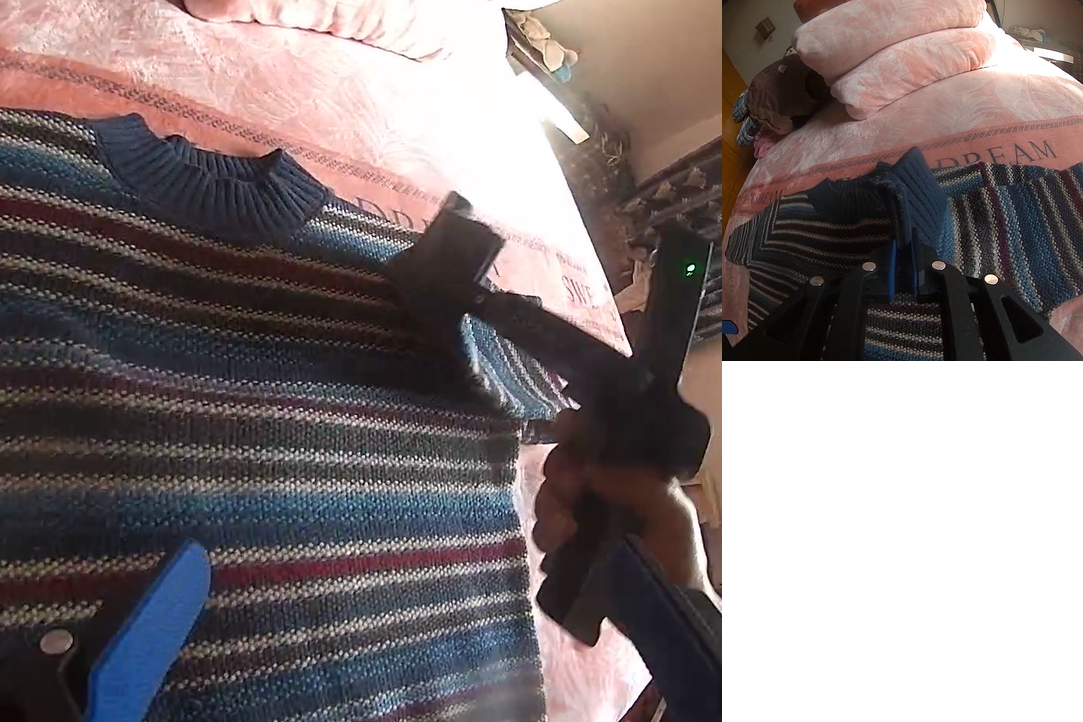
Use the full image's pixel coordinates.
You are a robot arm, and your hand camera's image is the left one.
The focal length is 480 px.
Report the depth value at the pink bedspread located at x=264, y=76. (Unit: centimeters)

Roughly 40.8 cm

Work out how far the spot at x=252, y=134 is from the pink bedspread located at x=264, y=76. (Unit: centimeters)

Roughly 10.0 cm

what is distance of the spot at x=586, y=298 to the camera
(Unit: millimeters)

Roughly 728 mm

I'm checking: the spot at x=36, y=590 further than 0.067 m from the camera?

Yep

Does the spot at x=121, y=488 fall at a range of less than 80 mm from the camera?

Nope

